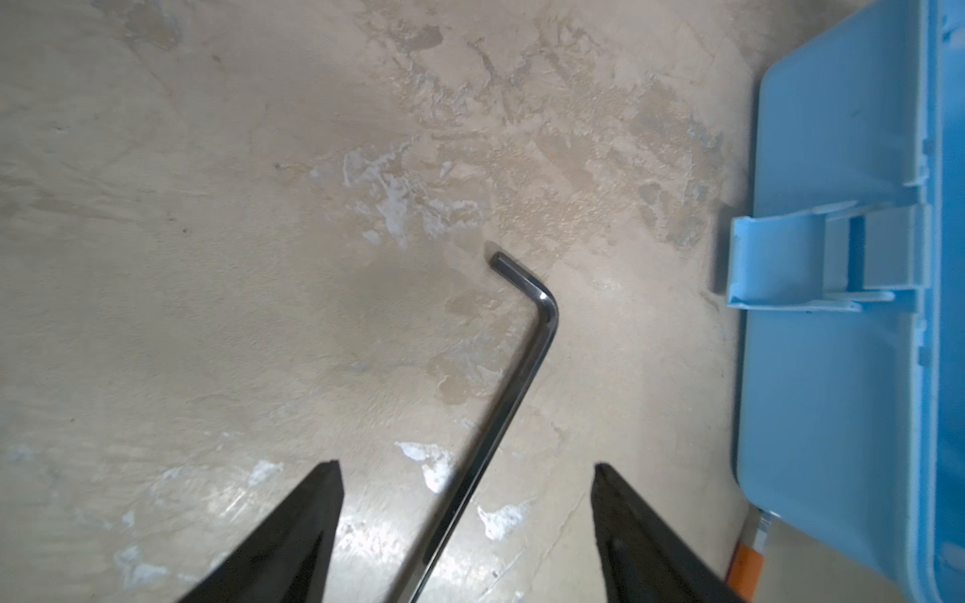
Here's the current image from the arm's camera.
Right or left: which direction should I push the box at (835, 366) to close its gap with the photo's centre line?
left

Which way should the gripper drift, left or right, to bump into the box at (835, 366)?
right

